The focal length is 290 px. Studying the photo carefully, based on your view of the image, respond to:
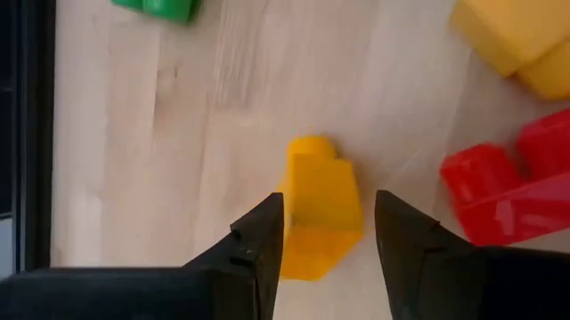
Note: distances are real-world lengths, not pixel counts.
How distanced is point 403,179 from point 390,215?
2.76 inches

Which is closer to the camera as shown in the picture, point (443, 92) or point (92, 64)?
point (443, 92)

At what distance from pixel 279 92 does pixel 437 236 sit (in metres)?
0.122

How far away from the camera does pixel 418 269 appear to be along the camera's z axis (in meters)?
0.065

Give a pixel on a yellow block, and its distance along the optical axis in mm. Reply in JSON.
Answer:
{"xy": [318, 200], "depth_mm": 119}

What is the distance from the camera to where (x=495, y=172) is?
0.113 metres

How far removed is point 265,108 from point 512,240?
0.434ft

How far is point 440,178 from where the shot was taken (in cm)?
14.2

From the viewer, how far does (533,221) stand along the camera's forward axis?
0.342 feet

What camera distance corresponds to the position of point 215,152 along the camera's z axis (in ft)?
0.615

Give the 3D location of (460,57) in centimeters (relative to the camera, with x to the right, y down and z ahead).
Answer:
(8.1, -4.9, 13.4)

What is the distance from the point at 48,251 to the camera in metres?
0.262

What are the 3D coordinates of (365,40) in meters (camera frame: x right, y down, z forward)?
(0.040, -0.063, 0.148)

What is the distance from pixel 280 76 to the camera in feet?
0.547

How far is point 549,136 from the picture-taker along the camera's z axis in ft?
0.347

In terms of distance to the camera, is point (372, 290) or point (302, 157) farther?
point (372, 290)

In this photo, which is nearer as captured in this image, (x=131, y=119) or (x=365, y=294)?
(x=365, y=294)

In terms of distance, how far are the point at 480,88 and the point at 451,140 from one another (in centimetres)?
2.7
